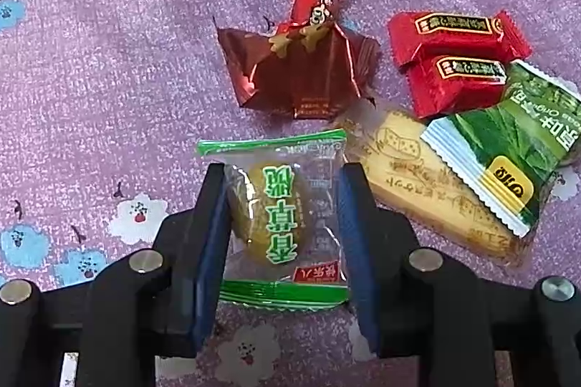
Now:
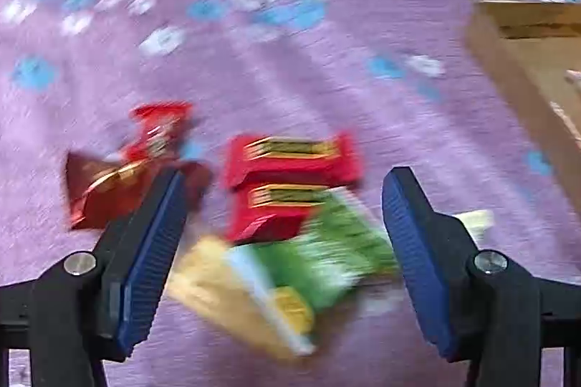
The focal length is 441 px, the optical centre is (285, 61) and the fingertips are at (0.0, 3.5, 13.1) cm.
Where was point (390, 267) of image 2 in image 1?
out of view
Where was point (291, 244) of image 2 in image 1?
[498, 109]
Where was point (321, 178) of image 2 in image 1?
[495, 55]
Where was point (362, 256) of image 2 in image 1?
[571, 119]
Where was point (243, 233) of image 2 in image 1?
[434, 106]
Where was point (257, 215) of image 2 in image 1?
[447, 87]
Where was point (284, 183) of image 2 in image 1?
[462, 56]
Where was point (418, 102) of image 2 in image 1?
out of view
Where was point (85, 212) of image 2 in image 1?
[256, 84]
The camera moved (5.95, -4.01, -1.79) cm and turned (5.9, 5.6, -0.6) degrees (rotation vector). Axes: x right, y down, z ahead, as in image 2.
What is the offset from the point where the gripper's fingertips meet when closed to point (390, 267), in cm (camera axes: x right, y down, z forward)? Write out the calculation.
Match in image 1: out of view, so can't triangulate
Estimated depth: about 16.0 cm
Right of the camera: about 4.2 cm
Down from the camera: about 8.3 cm
From the fingertips = (right, down, depth) - fingertips = (4.2, 8.3, 16.0) - (0.0, 3.5, 13.1) = (4.2, 4.8, 2.9) cm
Between the fingers? no
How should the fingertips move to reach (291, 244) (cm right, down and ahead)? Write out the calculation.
Match in image 1: (498, 109)
Lens distortion: too large to triangulate
Estimated depth: about 16.3 cm
Right of the camera: about 0.2 cm
Down from the camera: about 7.2 cm
From the fingertips = (right, down, depth) - fingertips = (0.2, 7.2, 16.3) - (0.0, 3.5, 13.1) = (0.2, 3.7, 3.2) cm
Between the fingers? no
